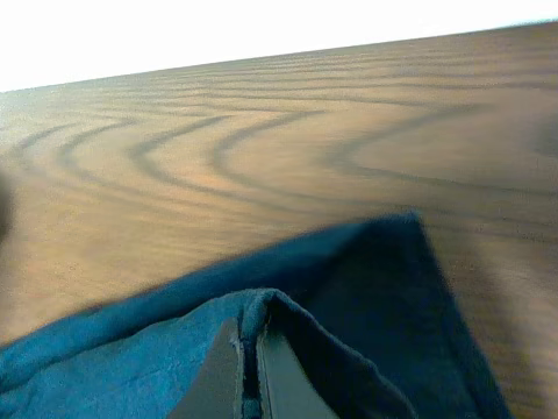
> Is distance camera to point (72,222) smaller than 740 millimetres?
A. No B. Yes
B.
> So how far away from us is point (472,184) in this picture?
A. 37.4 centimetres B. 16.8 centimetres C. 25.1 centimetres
C.
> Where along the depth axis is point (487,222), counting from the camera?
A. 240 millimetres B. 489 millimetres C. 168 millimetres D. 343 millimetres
A.
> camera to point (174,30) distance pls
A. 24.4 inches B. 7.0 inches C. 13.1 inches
C.
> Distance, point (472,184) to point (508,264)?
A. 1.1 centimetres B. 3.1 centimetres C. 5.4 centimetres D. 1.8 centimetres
C.
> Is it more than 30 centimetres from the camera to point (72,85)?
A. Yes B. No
A.
